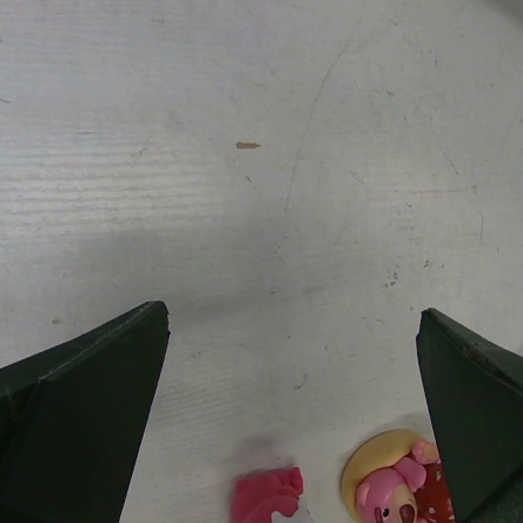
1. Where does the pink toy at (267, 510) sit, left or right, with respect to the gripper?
Should be left.
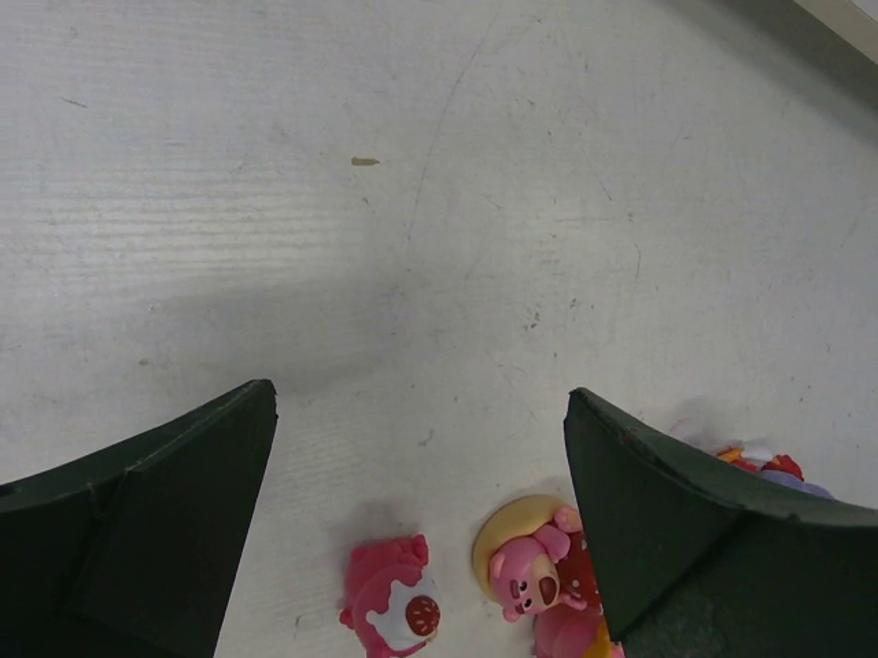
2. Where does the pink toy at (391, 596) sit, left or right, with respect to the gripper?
Should be left.
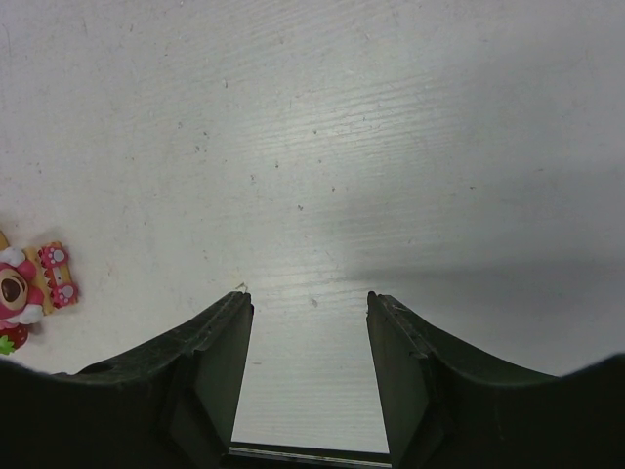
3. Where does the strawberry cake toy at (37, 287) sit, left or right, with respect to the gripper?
Should be left.
